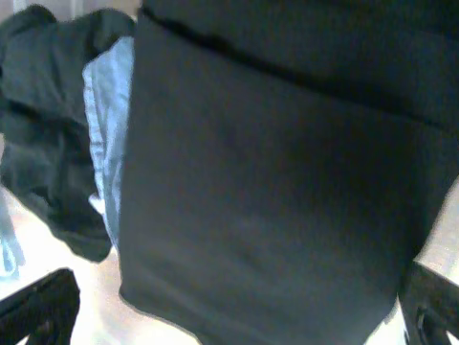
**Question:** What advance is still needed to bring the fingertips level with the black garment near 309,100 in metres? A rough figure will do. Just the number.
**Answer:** 0.04

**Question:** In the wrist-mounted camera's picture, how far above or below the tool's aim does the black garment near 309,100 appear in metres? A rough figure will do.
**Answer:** up: 0.05

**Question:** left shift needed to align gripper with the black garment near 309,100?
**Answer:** No

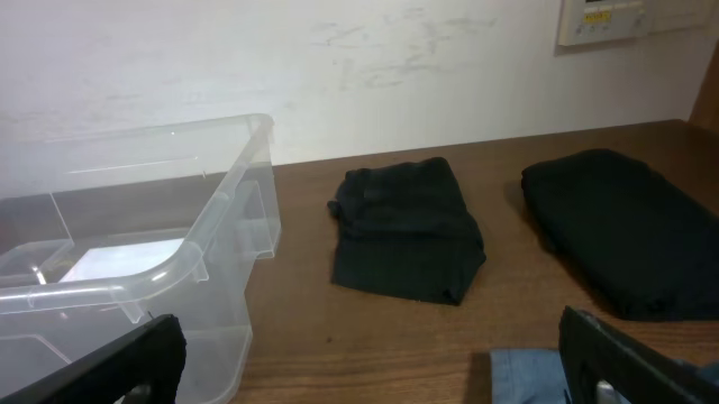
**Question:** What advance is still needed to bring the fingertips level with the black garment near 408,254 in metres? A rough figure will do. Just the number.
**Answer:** 0.23

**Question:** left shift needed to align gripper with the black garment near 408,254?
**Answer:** No

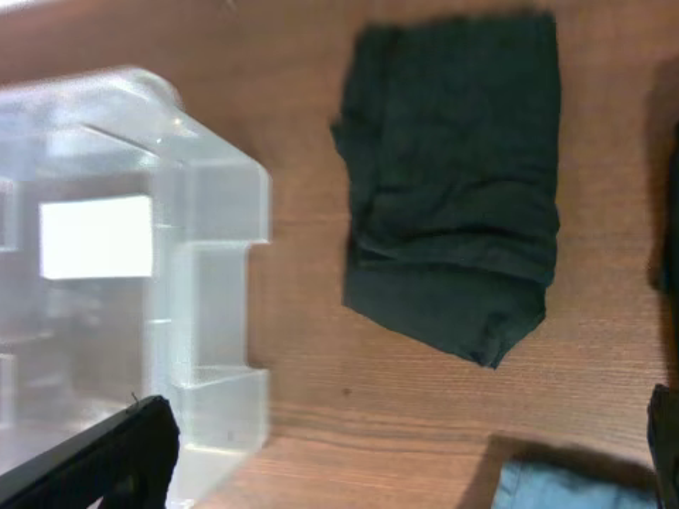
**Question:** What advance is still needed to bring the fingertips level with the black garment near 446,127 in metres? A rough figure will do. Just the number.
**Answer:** 0.26

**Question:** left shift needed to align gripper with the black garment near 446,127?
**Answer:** No

